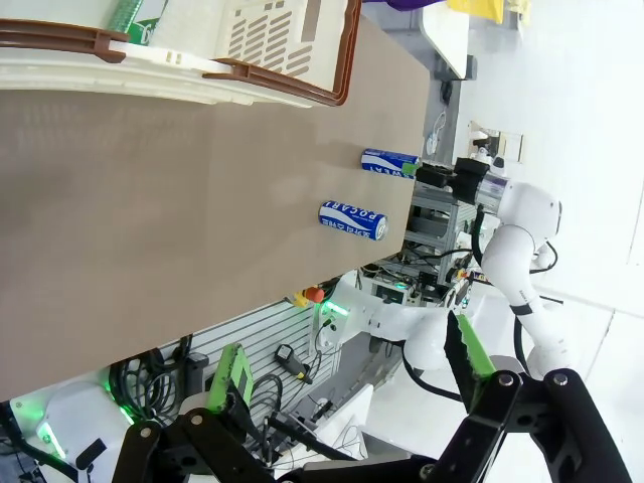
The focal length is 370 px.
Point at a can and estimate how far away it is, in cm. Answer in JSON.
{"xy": [360, 221], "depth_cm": 67.6}
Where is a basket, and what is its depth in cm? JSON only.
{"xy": [199, 42], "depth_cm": 39.0}
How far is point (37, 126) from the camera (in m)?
0.267
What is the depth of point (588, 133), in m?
3.376
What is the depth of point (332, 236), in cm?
79.9
